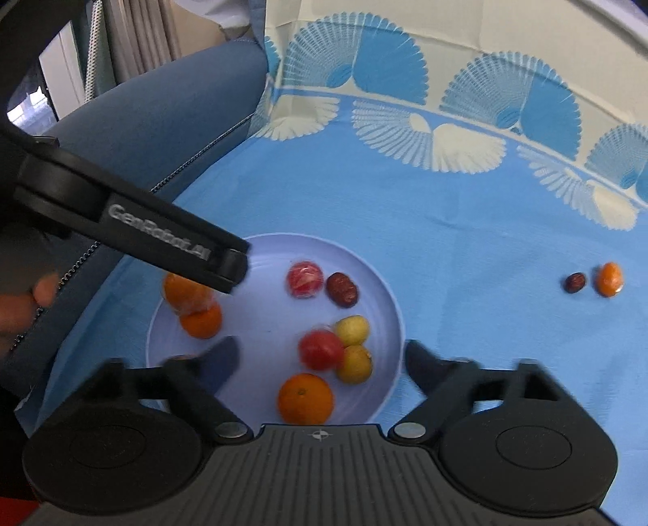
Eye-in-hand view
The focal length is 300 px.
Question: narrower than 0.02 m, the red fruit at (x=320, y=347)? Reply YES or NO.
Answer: NO

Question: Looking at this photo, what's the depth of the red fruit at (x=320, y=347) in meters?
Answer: 0.204

